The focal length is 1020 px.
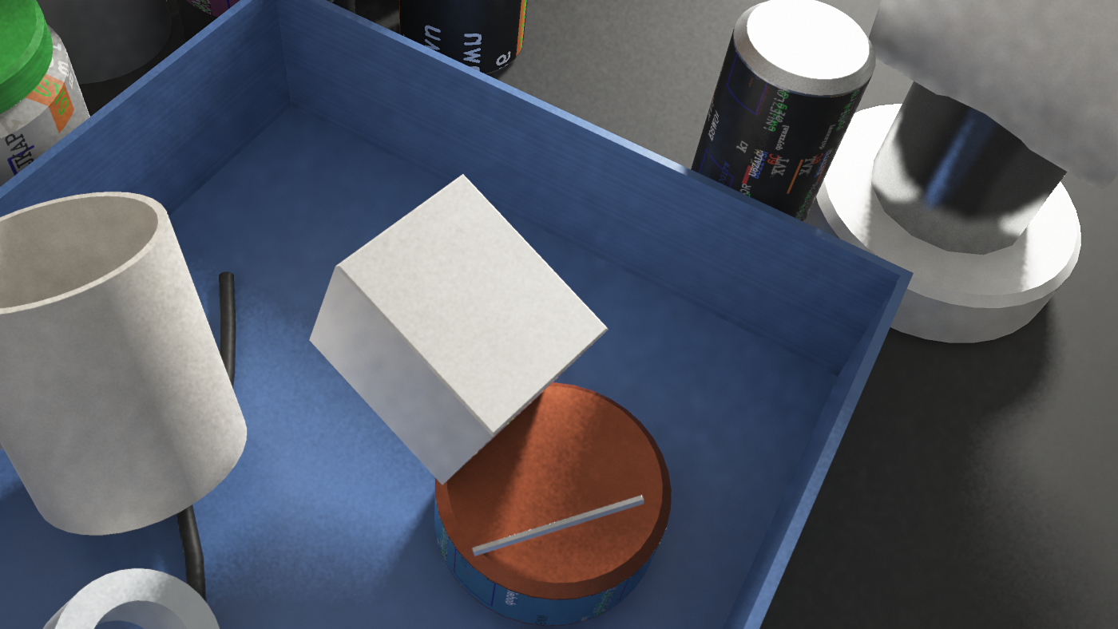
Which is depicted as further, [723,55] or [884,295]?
[723,55]

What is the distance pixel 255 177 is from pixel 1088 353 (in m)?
0.395

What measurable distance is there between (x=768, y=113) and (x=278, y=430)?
0.730 feet

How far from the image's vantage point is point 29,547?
361 mm

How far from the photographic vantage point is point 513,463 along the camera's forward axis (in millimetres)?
363

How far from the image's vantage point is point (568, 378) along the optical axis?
16.83 inches

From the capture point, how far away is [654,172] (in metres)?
0.412

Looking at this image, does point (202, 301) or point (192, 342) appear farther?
point (202, 301)

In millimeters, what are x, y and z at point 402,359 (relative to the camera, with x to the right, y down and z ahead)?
(-48, 14, 311)

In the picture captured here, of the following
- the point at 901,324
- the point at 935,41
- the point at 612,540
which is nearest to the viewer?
the point at 612,540

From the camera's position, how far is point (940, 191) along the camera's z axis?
43.0 centimetres

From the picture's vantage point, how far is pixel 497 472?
0.360m

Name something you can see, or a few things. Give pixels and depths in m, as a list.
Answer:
- box (450, 326): 0.308 m

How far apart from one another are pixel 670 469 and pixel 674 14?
0.294 m

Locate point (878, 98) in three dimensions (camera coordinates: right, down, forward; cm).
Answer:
(17.6, -11.9, 56.0)

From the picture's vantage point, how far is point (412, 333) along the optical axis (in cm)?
30.3

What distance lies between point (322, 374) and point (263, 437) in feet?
0.116

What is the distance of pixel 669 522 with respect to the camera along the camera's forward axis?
394 millimetres
